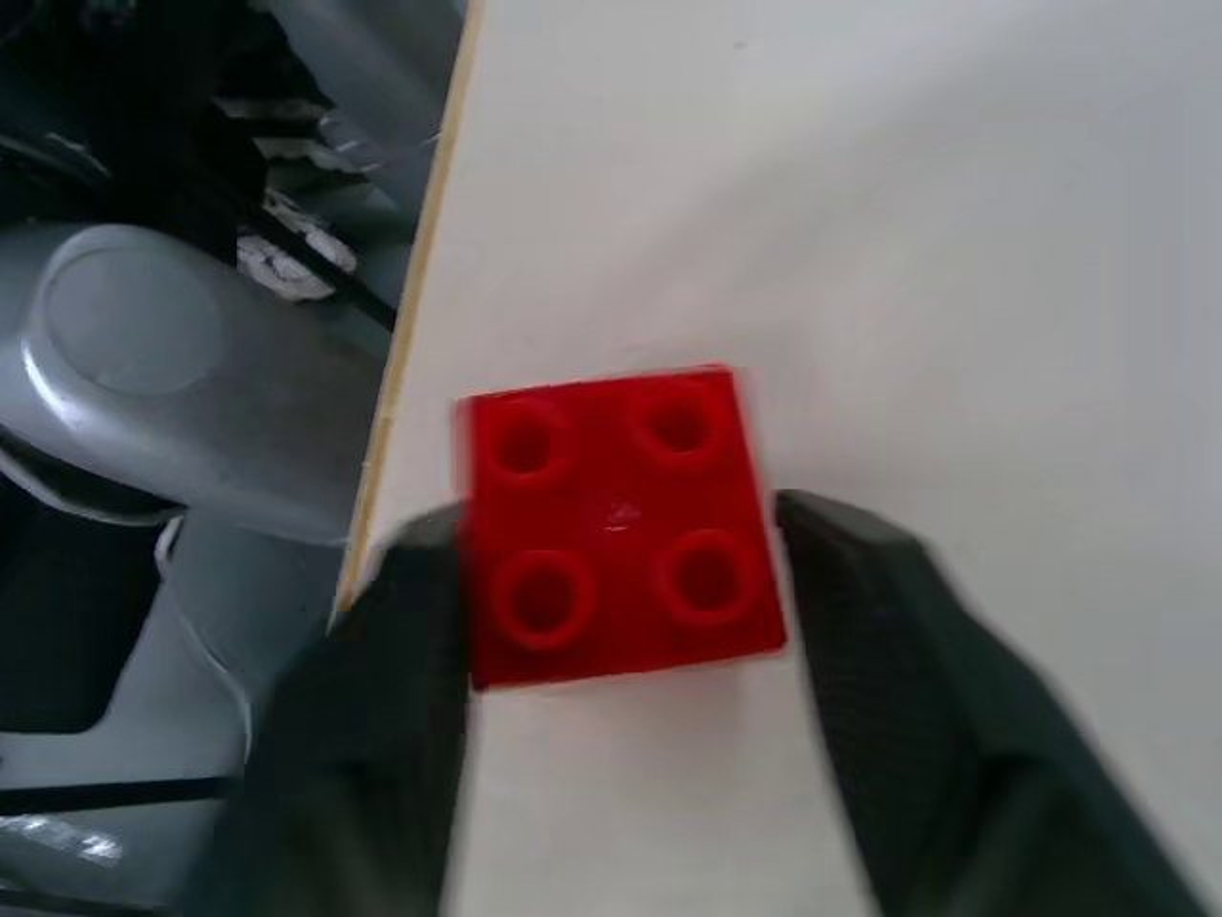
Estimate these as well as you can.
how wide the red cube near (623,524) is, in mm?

36 millimetres

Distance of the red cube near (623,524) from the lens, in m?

0.089 metres

